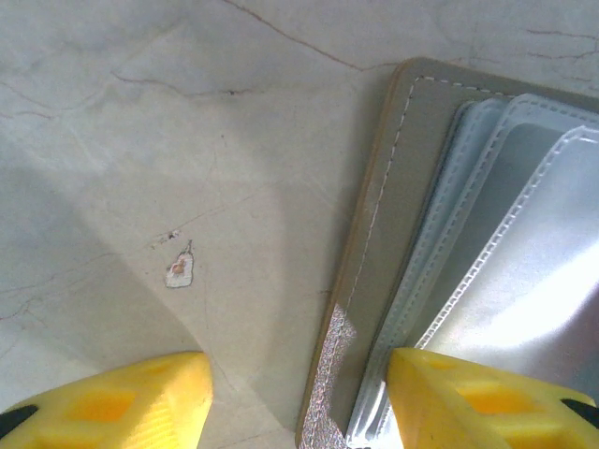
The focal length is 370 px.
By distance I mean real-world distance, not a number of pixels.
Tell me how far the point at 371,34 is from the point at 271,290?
56mm

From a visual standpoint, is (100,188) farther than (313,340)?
No

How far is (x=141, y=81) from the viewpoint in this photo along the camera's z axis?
0.208 ft

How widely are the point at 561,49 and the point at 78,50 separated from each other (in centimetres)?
9.2

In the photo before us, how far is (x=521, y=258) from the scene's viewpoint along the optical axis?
87mm

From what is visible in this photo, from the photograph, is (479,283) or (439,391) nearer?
(439,391)

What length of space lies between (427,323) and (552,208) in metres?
0.038

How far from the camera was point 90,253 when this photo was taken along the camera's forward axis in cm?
7.3

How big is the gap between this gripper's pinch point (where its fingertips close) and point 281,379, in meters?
0.006

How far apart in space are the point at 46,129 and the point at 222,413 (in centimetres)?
7.7

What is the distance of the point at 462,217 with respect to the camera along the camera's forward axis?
7.7 cm

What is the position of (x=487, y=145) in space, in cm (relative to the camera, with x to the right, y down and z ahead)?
(3.7, -1.6, 7.1)

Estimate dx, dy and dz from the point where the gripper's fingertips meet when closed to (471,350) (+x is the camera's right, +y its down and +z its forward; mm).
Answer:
(46, -2, 4)

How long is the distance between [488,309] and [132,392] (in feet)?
0.274

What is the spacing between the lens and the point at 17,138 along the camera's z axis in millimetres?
63

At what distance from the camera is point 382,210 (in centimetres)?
7.5

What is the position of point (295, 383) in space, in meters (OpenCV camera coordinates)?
(0.000, 0.041, 0.095)

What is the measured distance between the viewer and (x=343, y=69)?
68 mm

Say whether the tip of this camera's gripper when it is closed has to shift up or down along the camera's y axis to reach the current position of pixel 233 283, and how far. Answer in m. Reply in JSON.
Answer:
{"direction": "up", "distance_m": 0.022}

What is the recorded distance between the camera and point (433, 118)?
0.070m

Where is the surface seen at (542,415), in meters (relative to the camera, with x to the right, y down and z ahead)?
(0.040, 0.031, 0.059)

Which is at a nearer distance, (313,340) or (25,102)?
(25,102)

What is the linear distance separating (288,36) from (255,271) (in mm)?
47

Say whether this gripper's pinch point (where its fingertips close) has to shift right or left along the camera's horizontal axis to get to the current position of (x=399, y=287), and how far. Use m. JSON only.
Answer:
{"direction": "right", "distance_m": 0.022}

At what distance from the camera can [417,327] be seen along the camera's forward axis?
8.8 cm
